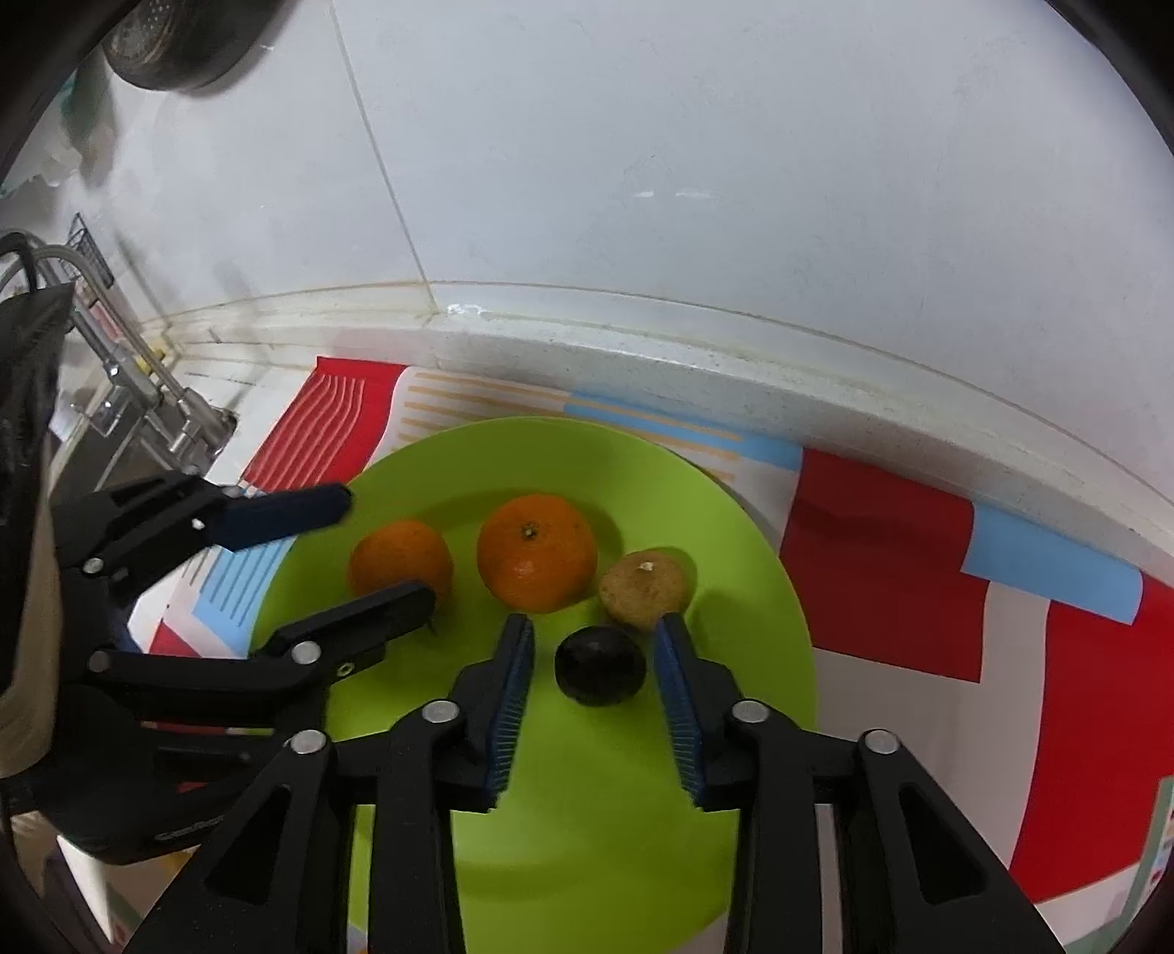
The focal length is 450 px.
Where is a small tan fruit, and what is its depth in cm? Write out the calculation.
Location: (646, 584)
Edge pixels: (608, 613), (680, 565)
Span in pixels = sqrt((680 - 608)**2 + (613 - 565)**2) = 87 px
Actual span ~ 2.7 cm
Distance from the camera = focal length * actual span / span in pixels = 450 * 2.7 / 87 = 14.0 cm
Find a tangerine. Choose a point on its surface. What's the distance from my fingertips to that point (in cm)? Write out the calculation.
Where the fingertips would meet: at (597, 628), depth ~ 12.9 cm
Tangerine: at (536, 544), depth ~ 13.9 cm
Ahead = object depth - fingertip depth = 13.9 - 12.9 = 1.0 cm
Right of the fingertips ~ -1.9 cm
Down from the fingertips ~ -2.4 cm
Straight-line distance = sqrt(ahead**2 + right**2 + down**2) = sqrt(1.0**2 + (-1.9)**2 + (-2.4)**2) = 3.2 cm
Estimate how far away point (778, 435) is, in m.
0.171
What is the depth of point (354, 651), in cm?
10.0
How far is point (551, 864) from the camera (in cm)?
11.0
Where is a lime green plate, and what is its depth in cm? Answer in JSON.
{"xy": [593, 856], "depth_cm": 11.1}
